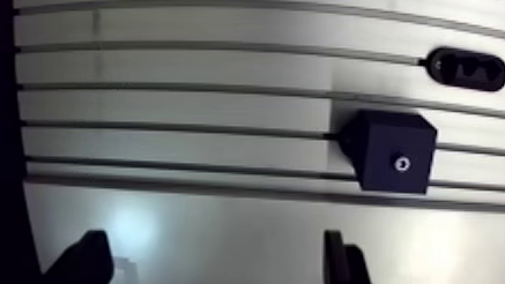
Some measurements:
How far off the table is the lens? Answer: 50.4 cm
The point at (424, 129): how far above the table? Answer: 6.6 cm
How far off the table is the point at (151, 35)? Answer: 0.0 cm
